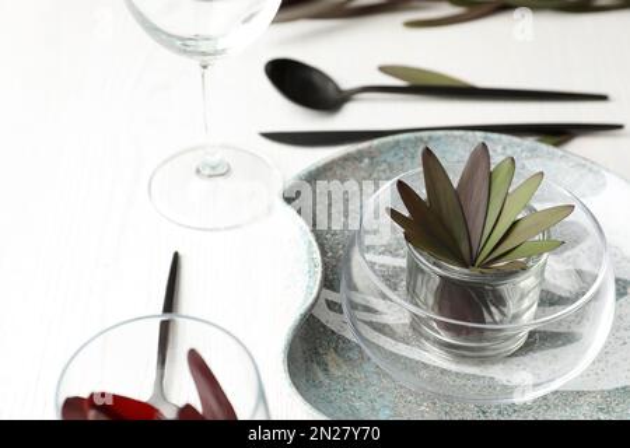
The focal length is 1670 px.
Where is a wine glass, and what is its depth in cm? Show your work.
Position in the image: (137, 364)
Endpoints: (67, 361), (258, 373)
Size in pixels = √((258 − 67)² + (373 − 361)²) = 191 px
True size ≈ 8.0 cm
Depth = focal length × true size ÷ size in pixels = 1670 × 8.0 ÷ 191 = 69.9 cm
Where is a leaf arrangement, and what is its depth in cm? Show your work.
Position in the image: (476, 214)
Endpoints: (388, 209), (562, 242)
Size in pixels = √((562 − 388)² + (242 − 209)²) = 177 px
True size ≈ 8.5 cm
Depth = focal length × true size ÷ size in pixels = 1670 × 8.5 ÷ 177 = 80.2 cm
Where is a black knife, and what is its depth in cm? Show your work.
Position in the image: (389, 132)
Endpoints: (261, 135), (622, 126)
Size in pixels = √((622 − 261)² + (135 − 126)²) = 361 px
True size ≈ 20.8 cm
Depth = focal length × true size ÷ size in pixels = 1670 × 20.8 ÷ 361 = 96.2 cm
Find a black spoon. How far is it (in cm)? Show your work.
Position in the image: (335, 95)
Endpoints: (268, 76), (606, 98)
Size in pixels = √((606 − 268)² + (98 − 76)²) = 339 px
True size ≈ 20.4 cm
Depth = focal length × true size ÷ size in pixels = 1670 × 20.4 ÷ 339 = 100.5 cm
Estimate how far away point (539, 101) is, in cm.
99.8
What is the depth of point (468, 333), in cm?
77.8
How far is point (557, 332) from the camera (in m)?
0.803
